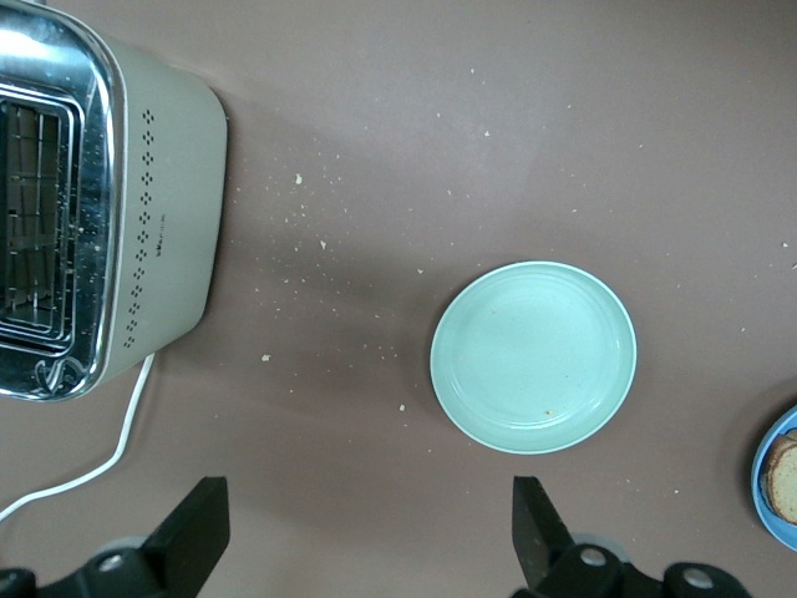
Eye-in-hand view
Which side of the frame should the arm head for if it wants to avoid the blue plate @ (536,343): right or left?
A. right B. left
=> B
Hand placement for shoving the toaster away from the gripper: left or right side of it, from the camera's view?
A. right B. left
=> A
If you cut the picture in two and binned the half with the toaster, which half, left or right, did you bin?
A. left B. right
=> A
